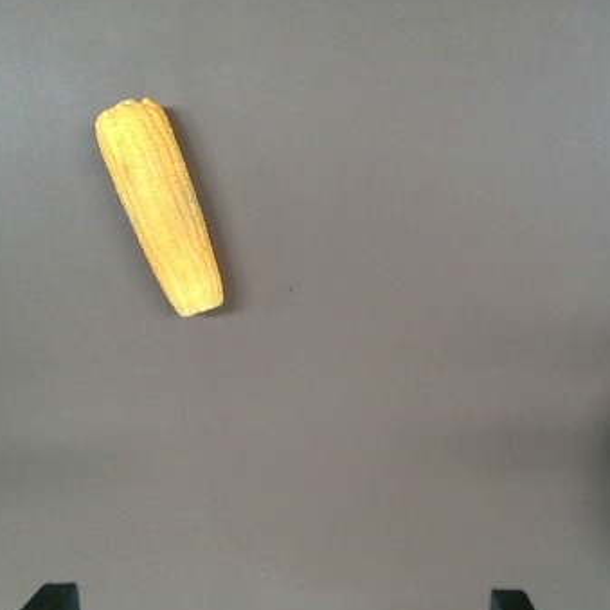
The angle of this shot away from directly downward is 11°.
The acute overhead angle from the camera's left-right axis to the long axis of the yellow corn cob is 70°.
